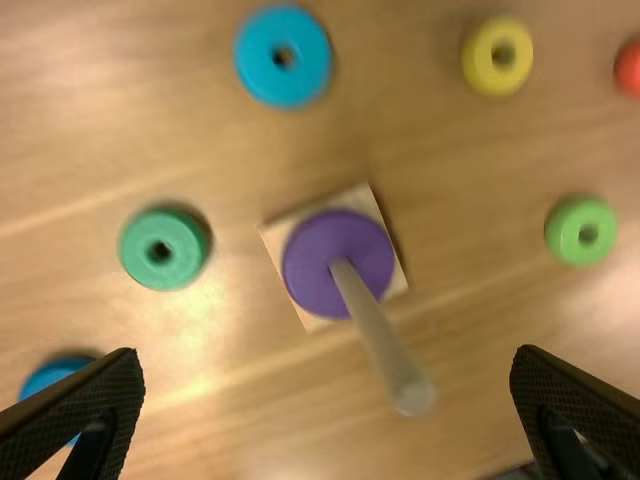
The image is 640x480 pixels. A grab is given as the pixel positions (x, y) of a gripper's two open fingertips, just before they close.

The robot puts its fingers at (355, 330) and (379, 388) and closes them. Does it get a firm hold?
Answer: Yes

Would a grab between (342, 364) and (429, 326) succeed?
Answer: Yes

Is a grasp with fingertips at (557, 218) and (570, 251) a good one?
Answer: No

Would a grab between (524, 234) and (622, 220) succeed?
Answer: Yes

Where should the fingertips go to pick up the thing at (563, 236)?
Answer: [[558, 273], [589, 186]]

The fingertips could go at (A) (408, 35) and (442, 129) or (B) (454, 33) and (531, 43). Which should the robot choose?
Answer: B

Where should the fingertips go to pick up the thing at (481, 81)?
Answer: [[475, 13], [504, 108]]

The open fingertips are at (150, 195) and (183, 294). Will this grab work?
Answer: Yes

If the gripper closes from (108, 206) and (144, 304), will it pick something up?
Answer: No

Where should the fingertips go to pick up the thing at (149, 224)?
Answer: [[127, 204], [205, 284]]

